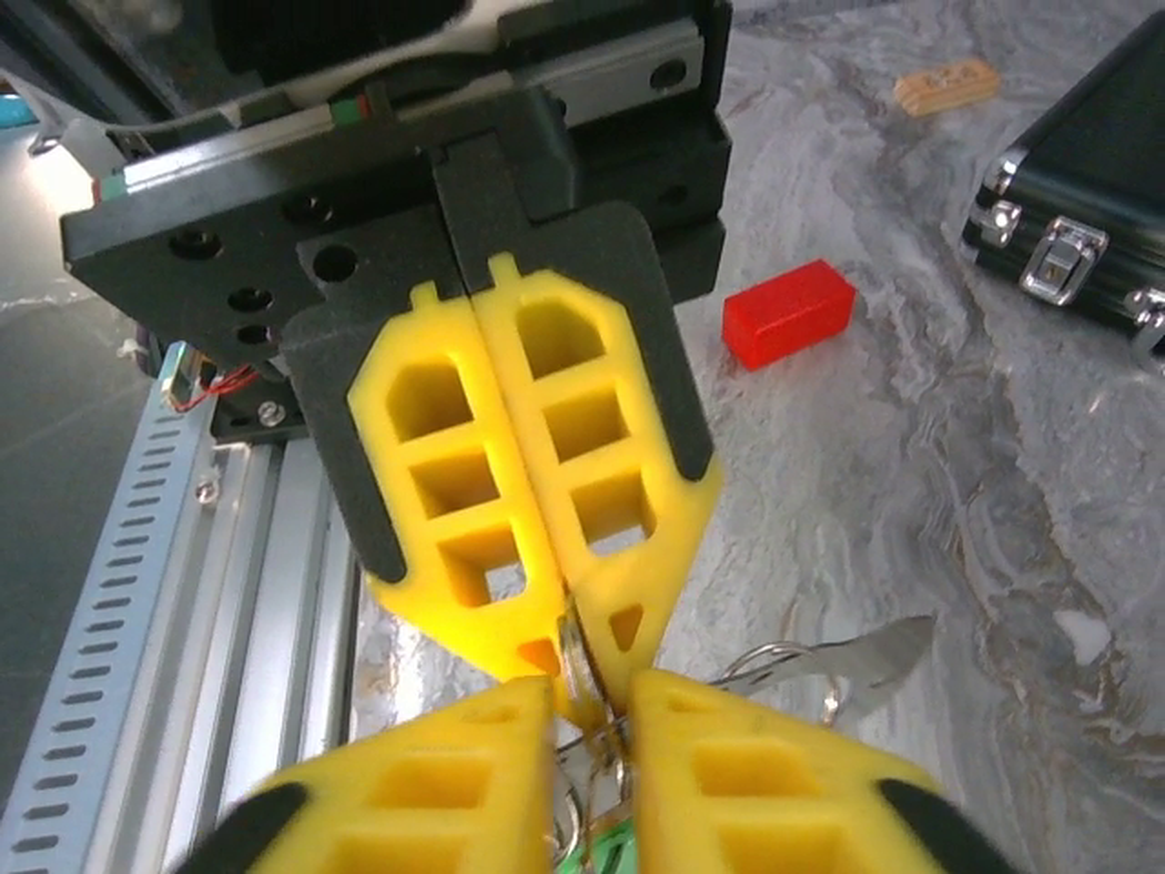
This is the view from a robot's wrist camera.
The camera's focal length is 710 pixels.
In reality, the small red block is 1.5 inches wide.
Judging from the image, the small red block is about 2.6 inches long.
